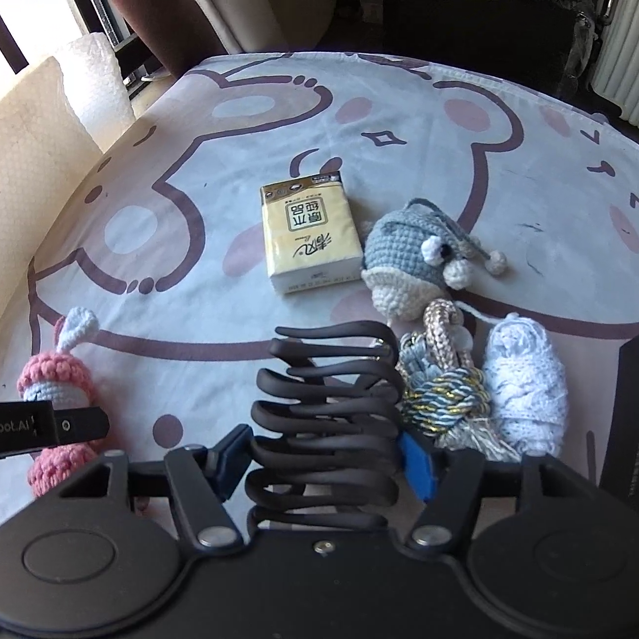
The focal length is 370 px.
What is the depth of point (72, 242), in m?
0.271
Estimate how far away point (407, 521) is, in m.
0.154
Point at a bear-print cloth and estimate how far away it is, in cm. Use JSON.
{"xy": [602, 234], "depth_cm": 22.1}
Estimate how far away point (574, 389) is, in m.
0.183
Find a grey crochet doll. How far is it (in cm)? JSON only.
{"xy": [417, 251], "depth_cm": 17.2}
